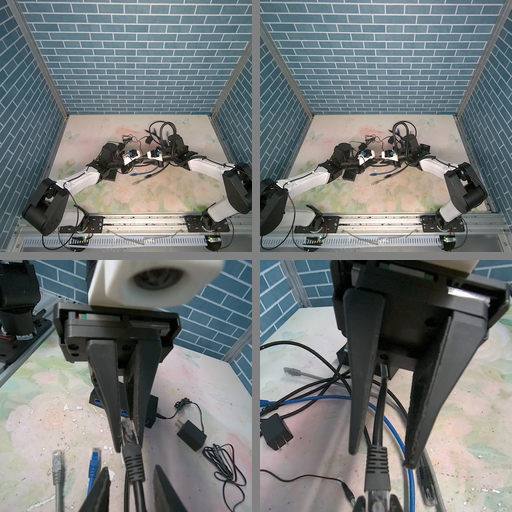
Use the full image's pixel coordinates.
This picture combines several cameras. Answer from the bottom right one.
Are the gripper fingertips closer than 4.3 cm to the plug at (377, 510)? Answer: yes
